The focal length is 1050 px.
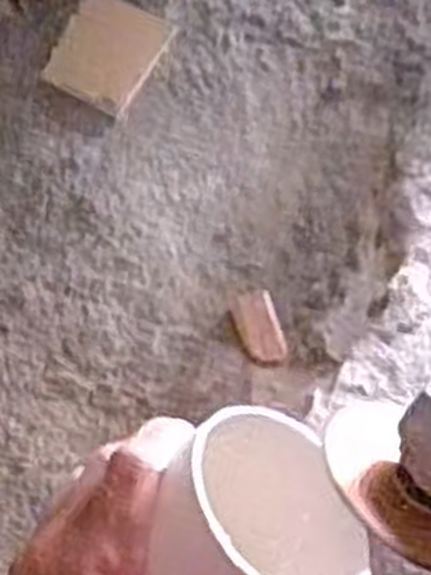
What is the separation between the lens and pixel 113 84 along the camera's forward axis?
60.7 cm

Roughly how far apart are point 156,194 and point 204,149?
38mm

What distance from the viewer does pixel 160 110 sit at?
1.983ft

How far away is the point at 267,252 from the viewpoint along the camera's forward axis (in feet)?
1.89

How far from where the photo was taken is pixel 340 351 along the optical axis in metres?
0.53

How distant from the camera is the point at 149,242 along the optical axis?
57.6 cm

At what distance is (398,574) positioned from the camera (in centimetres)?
48.0

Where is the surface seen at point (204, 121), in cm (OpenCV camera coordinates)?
(-0.7, -9.1, 60.4)

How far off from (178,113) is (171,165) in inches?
1.25

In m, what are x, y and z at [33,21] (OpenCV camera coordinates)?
(-0.104, -0.151, 0.616)

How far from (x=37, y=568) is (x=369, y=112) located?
334mm

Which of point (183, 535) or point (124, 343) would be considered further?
point (124, 343)

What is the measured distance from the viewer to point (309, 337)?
54.2 centimetres

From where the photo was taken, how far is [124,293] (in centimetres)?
56.4

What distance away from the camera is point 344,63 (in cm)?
61.7

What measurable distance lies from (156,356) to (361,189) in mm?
145

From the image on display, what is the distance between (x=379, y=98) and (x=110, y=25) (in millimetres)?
157

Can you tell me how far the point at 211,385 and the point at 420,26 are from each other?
0.24 m

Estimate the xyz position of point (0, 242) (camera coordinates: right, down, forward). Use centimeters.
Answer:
(-11.6, -2.4, 56.9)
